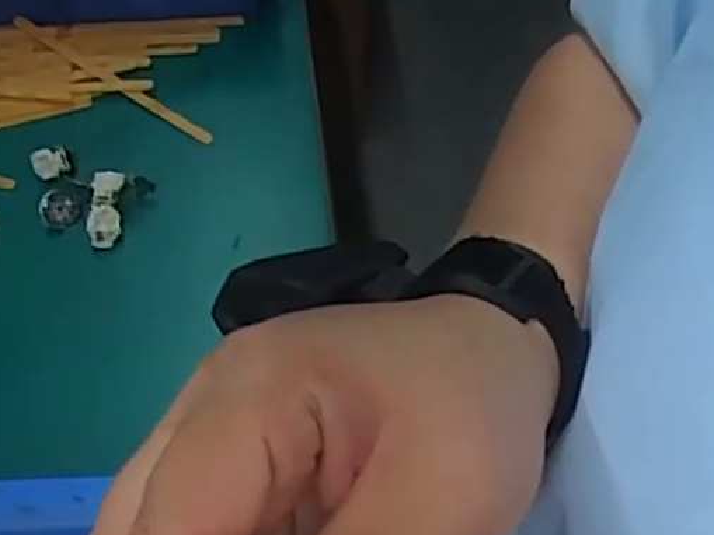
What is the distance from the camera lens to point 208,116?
412mm

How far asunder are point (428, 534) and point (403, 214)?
1.041 metres

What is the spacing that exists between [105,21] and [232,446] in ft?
1.114

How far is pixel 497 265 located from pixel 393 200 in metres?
0.968

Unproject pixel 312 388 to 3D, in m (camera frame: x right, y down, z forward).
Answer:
(-0.008, 0.023, 0.171)

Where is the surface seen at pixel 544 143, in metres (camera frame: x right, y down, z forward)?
(0.067, -0.044, 0.320)

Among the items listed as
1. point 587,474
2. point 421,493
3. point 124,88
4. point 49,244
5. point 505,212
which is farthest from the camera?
point 124,88

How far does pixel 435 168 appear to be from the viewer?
124.4 centimetres

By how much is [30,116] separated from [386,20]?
40.01 inches

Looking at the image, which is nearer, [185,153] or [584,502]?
[584,502]

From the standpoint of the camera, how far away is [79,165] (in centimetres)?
39.5

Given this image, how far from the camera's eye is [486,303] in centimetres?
21.9

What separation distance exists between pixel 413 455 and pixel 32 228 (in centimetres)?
25.9

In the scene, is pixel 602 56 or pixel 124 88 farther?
pixel 124 88

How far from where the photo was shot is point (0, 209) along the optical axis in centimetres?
38.5

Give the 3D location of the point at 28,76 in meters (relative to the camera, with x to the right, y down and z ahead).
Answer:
(-0.155, -0.090, 0.426)

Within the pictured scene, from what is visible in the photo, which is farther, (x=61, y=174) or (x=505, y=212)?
(x=61, y=174)

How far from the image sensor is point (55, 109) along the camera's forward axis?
41.3 cm

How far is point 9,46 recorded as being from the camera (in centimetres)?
43.7

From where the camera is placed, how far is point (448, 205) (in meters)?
1.215

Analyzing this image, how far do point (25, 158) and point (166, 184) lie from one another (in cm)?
6.3

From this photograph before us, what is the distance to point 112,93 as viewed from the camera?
0.418 meters

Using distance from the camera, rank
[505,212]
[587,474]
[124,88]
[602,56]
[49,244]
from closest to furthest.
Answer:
[587,474], [505,212], [602,56], [49,244], [124,88]
